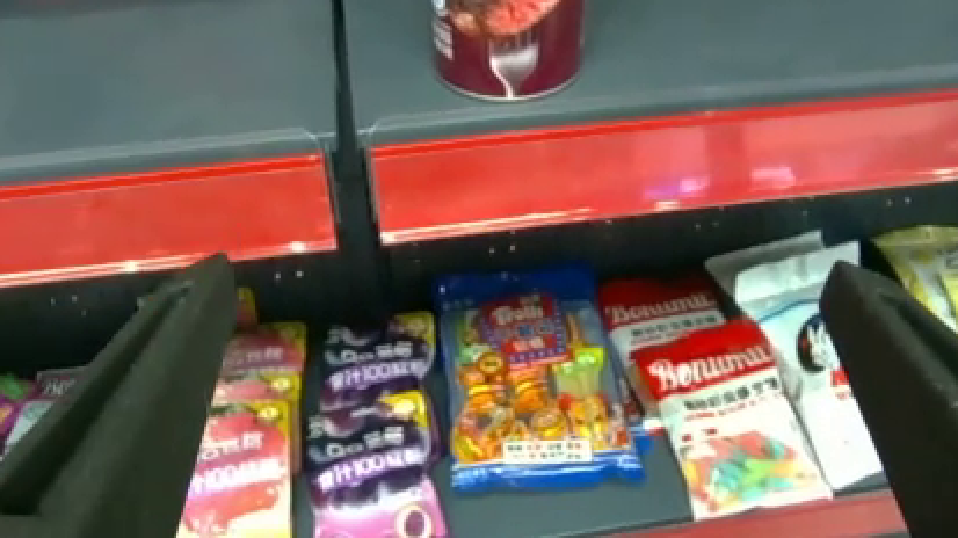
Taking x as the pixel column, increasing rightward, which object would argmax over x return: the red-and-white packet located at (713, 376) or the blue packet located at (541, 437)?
The red-and-white packet.
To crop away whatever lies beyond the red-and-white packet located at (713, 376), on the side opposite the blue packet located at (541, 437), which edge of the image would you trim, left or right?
Right.
